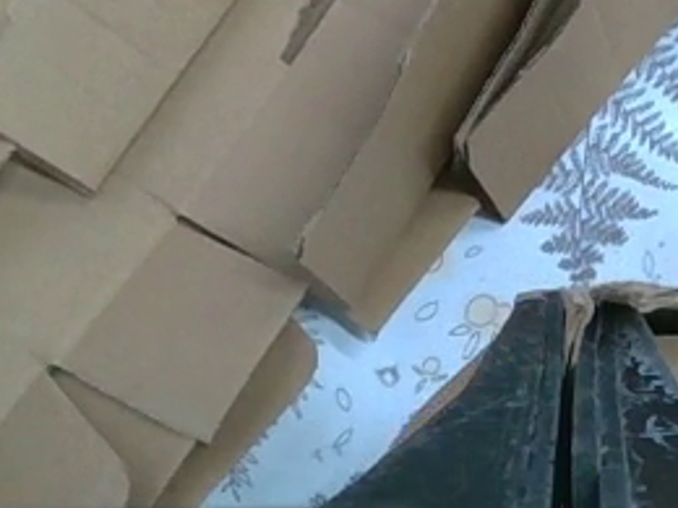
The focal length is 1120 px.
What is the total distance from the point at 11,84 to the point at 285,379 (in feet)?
0.386

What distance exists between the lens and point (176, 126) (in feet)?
1.254

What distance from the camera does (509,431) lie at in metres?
0.096

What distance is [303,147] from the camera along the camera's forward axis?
14.81 inches

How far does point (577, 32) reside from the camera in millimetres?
335

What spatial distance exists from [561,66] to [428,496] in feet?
0.907

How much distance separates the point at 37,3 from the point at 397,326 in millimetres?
146

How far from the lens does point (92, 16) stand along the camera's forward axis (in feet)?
1.188

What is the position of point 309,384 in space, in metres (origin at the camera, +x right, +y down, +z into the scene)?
(-0.007, 0.041, 0.370)

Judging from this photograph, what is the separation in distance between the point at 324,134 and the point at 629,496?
303mm

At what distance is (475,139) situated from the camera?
1.083 ft

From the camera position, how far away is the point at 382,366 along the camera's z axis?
1.218 ft

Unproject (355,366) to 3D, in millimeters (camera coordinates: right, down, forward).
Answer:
(7, 36, 372)

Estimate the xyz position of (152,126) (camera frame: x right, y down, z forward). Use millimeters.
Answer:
(-57, -42, 382)

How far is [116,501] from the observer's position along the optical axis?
32.5 centimetres

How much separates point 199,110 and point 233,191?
3.0 centimetres

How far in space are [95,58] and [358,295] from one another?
0.108 m

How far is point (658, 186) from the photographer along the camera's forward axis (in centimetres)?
38.4
